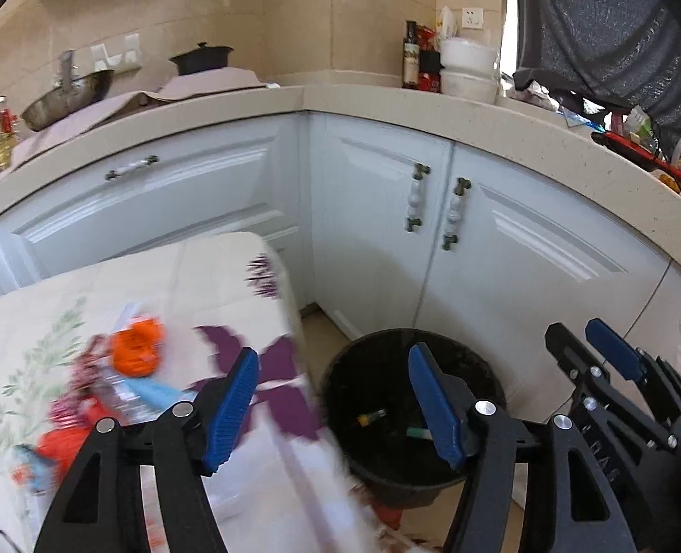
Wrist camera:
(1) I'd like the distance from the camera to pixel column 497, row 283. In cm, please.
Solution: 39 cm.
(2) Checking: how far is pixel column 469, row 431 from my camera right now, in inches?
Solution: 3 in.
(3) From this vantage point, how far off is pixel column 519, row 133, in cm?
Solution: 25 cm.
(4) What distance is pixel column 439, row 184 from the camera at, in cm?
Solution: 41 cm.
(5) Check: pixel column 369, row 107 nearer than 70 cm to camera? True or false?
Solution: True.
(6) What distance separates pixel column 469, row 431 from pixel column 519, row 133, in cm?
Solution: 32 cm.
